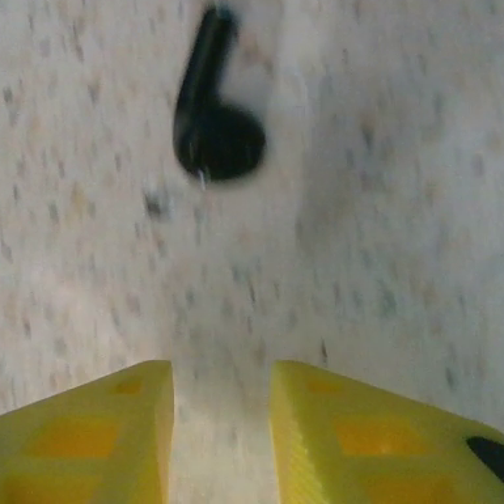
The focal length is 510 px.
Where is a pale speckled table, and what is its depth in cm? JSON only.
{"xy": [471, 59], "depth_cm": 8.6}
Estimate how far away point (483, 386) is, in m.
0.091
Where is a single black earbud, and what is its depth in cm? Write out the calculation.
Position in the image: (214, 114)
Edges: (195, 41), (228, 180)
Size in the image = √((228 − 195)² + (180 − 41)²) = 143 px
Actual size ≈ 2.6 cm
Distance = focal length × actual size / size in the image = 510 × 2.6 / 143 = 9.3 cm
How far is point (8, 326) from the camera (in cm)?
11.5
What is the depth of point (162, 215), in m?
0.103
